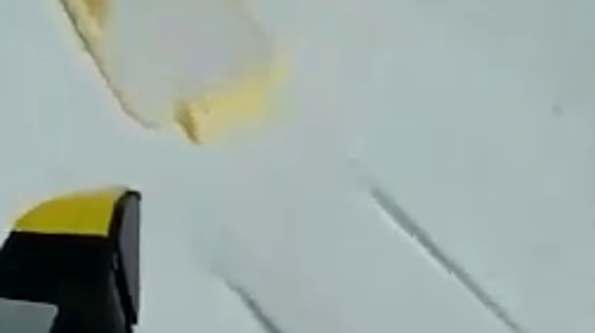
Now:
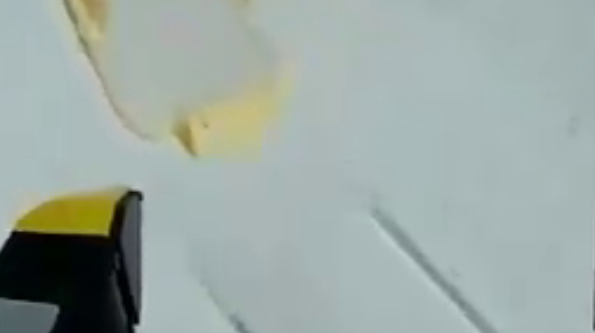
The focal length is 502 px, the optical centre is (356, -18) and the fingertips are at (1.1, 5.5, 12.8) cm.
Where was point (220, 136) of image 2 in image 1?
[220, 120]
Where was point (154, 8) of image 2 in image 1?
[151, 4]
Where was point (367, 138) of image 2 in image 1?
[361, 122]
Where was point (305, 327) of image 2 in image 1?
[310, 301]
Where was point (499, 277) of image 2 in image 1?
[498, 253]
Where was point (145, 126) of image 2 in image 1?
[147, 115]
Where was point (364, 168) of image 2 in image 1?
[361, 154]
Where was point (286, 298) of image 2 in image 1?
[290, 274]
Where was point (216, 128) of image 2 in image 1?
[216, 113]
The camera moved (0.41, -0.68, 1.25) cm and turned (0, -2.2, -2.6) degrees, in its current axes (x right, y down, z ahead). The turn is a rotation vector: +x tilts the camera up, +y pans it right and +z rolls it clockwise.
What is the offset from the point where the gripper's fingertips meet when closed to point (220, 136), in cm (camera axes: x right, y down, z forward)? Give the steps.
Same point in image 1: (220, 120)
Lens distortion: too large to triangulate
Depth ≈ 24.3 cm
Right of the camera ≈ -7.0 cm
Down from the camera ≈ 7.9 cm
From the fingertips = (right, down, depth) - fingertips = (-7.0, 7.9, 24.3) - (1.1, 5.5, 12.8) = (-8.1, 2.4, 11.5) cm
Between the fingers? no
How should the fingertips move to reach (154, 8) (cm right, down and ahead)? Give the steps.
Same point in image 1: (151, 4)
Lens distortion: too large to triangulate
Depth ≈ 28.2 cm
Right of the camera ≈ -12.1 cm
Down from the camera ≈ 1.5 cm
From the fingertips = (right, down, depth) - fingertips = (-12.1, 1.5, 28.2) - (1.1, 5.5, 12.8) = (-13.2, -4.0, 15.4) cm
Between the fingers? no
